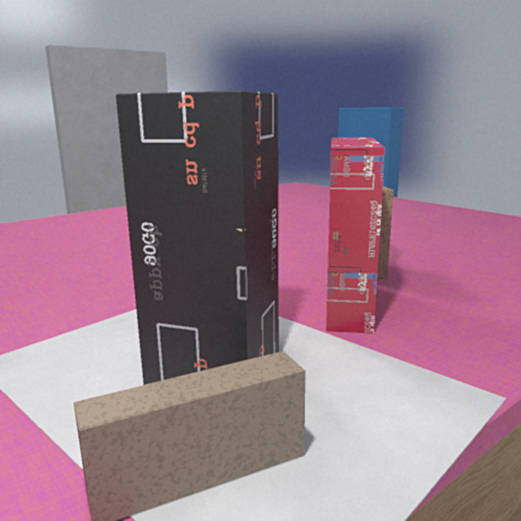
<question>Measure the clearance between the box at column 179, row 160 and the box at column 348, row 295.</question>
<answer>3.0 in</answer>
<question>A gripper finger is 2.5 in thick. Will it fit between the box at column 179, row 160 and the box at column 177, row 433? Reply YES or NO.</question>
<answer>NO</answer>
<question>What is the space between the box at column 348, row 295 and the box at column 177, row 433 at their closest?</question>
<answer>6.5 in</answer>
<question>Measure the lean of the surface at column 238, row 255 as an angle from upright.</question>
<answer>0°</answer>
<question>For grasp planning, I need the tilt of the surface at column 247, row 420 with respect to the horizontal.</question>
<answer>90°</answer>
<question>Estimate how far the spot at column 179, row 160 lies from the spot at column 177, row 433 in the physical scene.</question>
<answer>6.5 in</answer>
